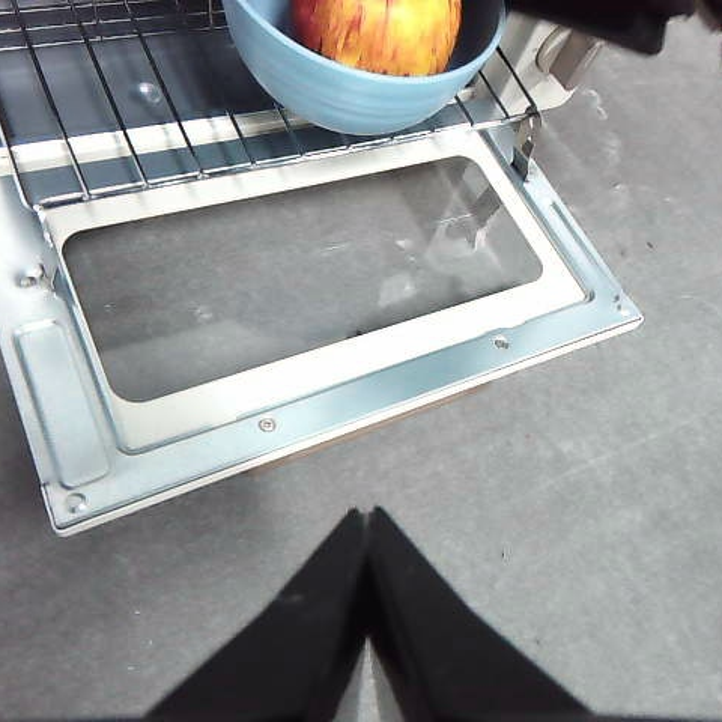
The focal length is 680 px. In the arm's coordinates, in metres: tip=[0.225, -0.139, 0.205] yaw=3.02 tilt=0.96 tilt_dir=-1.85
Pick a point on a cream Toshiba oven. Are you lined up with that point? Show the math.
Cream Toshiba oven: at (227, 285)
Going straight down, the gripper lands at: (272, 686)
Gap right in the picture ≈ -0.039 m
Gap up in the picture ≈ 0.189 m
Picture right, in the arm's axes = (cos(yaw), sin(yaw)) = (cos(3.02), sin(3.02)) = (-0.993, 0.121)
Picture up, in the arm's axes = (-sin(yaw), cos(yaw)) = (-0.121, -0.993)
Move = gap right × picture right + gap up × picture up = -0.039 × (-0.993, 0.121) + 0.189 × (-0.121, -0.993) = (0.016, -0.192) m
New position = tip + move = (0.225, -0.139) + (0.016, -0.192) = (0.241, -0.331) m
Distance to move = √(0.016² + (-0.192)²) = 0.193 m
Lined up (within 0.02 m)? 0.193 ≥ 0.02, so no
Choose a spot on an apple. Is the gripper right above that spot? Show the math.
Apple: at (378, 36)
Going straight down, the gripper lands at: (272, 686)
Gap right in the picture ≈ 0.012 m
Gap up in the picture ≈ 0.215 m
Picture right, in the arm's axes = (cos(yaw), sin(yaw)) = (cos(3.02), sin(3.02)) = (-0.993, 0.121)
Picture up, in the arm's axes = (-sin(yaw), cos(yaw)) = (-0.121, -0.993)
Move = gap right × picture right + gap up × picture up = 0.012 × (-0.993, 0.121) + 0.215 × (-0.121, -0.993) = (-0.038, -0.212) m
New position = tip + move = (0.225, -0.139) + (-0.038, -0.212) = (0.187, -0.351) m
Distance to move = √((-0.038)² + (-0.212)²) = 0.215 m
Lined up (within 0.02 m)? 0.215 ≥ 0.02, so no
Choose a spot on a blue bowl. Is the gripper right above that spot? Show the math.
Blue bowl: at (342, 98)
Going straight down, the gripper lands at: (272, 686)
Gap right in the picture ≈ 0.000 m
Gap up in the picture ≈ 0.190 m
Picture right, in the arm's axes = (cos(yaw), sin(yaw)) = (cos(3.02), sin(3.02)) = (-0.993, 0.121)
Picture up, in the arm's axes = (-sin(yaw), cos(yaw)) = (-0.121, -0.993)
Move = gap right × picture right + gap up × picture up = 0.000 × (-0.993, 0.121) + 0.190 × (-0.121, -0.993) = (-0.023, -0.189) m
New position = tip + move = (0.225, -0.139) + (-0.023, -0.189) = (0.202, -0.328) m
Distance to move = √((-0.023)² + (-0.189)²) = 0.190 m
Lined up (within 0.02 m)? 0.190 ≥ 0.02, so no
